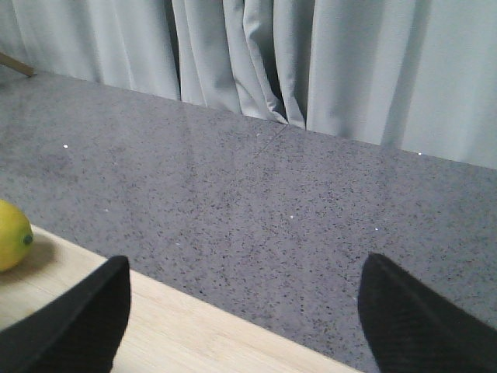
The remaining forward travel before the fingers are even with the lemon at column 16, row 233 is 169mm.
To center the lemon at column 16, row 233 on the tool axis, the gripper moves 181mm left and 74mm down.
